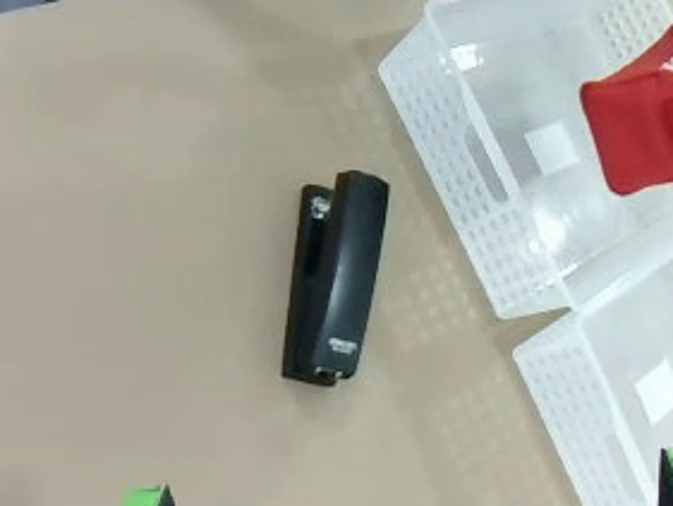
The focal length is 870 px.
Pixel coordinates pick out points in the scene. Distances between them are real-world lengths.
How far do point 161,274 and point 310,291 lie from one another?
0.081 meters

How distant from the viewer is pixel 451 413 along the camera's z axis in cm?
53.3

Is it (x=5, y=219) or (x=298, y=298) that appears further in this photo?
(x=298, y=298)

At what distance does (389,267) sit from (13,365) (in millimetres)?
240

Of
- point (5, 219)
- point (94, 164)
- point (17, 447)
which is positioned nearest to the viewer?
point (17, 447)

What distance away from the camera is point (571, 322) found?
1.689ft

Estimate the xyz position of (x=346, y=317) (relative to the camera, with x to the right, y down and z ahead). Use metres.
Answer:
(0.005, 0.034, 0.460)

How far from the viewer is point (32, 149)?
43.9cm

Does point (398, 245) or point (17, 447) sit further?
point (398, 245)

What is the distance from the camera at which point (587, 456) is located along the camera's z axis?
54.7cm

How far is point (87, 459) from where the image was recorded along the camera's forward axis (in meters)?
0.407

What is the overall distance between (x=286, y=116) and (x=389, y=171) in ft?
0.259

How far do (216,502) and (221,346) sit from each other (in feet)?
0.275

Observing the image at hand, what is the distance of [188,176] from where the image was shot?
0.484 m

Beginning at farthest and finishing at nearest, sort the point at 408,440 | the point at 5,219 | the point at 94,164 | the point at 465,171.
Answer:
the point at 465,171
the point at 408,440
the point at 94,164
the point at 5,219

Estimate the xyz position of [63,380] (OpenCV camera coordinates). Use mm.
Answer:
(-135, 63, 413)

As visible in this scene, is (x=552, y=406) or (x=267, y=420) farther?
(x=552, y=406)

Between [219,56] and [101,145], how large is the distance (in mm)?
101

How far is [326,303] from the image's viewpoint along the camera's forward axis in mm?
458

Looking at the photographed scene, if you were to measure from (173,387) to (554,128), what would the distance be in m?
0.374

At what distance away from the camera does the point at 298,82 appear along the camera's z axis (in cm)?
54.3

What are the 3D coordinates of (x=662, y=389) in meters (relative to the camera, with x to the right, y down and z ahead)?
(0.255, 0.107, 0.645)

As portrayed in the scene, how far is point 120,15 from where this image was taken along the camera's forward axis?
0.490 m
